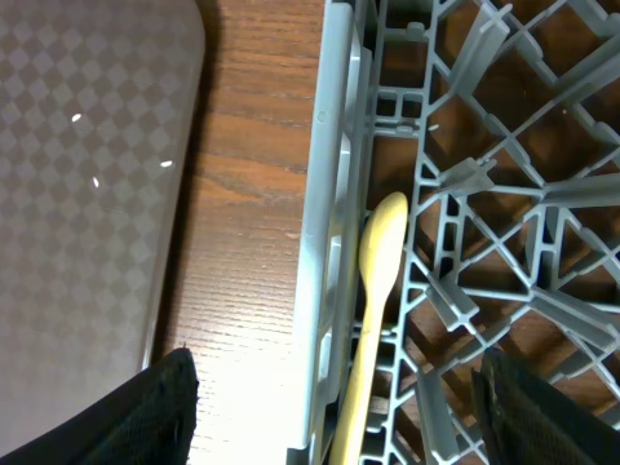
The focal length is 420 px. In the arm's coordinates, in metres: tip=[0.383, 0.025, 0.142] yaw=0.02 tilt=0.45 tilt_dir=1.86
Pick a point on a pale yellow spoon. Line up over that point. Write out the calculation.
Pale yellow spoon: pixel (381, 240)
Where the gripper would land: (362, 298)
Error right in the image ≈ 0.010 m
Error up in the image ≈ 0.031 m
Image right, in the arm's axes = (cos(yaw), sin(yaw)) = (cos(0.02), sin(0.02)) = (1.000, 0.020)
Image up, in the arm's axes = (-sin(yaw), cos(yaw)) = (-0.020, 1.000)
Move = error right × image right + error up × image up = 0.010 × (1.000, 0.020) + 0.031 × (-0.020, 1.000) = (0.009, 0.031) m
New position = tip + move = (0.383, 0.025) + (0.009, 0.031) = (0.392, 0.056) m
Length of the move = √(0.009² + 0.031²) = 0.032 m
Lined up already (within 0.02 m)? 0.032 ≥ 0.02, so no
